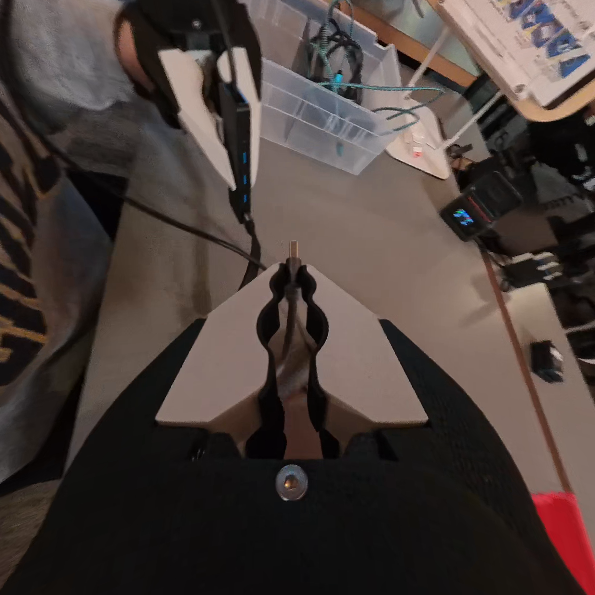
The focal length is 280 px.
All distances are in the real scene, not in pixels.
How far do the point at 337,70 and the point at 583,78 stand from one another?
1.161 feet

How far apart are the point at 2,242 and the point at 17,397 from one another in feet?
0.531

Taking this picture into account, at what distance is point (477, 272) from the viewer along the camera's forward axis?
49.6 cm

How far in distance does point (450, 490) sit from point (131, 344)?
0.850ft

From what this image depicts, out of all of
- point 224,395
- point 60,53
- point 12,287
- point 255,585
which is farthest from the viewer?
point 60,53

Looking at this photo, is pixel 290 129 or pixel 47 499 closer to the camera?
pixel 290 129

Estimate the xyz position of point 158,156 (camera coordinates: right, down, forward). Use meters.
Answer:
(-0.164, -0.166, 0.318)

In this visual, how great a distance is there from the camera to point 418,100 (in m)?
0.647

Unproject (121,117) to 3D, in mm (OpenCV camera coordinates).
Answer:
(-749, -771, 1147)

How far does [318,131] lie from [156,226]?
255 mm

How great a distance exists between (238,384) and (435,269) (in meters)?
0.452

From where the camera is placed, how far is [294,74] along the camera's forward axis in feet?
1.011

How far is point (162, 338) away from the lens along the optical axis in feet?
0.832

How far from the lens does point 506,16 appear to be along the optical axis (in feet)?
1.329

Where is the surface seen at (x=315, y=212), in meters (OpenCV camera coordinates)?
(0.025, -0.122, 0.388)

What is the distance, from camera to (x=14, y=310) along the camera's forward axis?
7.16 inches

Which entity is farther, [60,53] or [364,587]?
[60,53]

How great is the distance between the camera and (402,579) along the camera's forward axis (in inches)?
1.60

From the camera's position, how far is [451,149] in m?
0.624

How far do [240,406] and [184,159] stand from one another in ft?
1.151

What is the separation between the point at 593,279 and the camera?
2350mm

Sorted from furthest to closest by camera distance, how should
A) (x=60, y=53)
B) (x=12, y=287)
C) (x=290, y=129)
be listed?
(x=290, y=129) > (x=60, y=53) > (x=12, y=287)

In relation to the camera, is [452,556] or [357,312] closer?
[452,556]
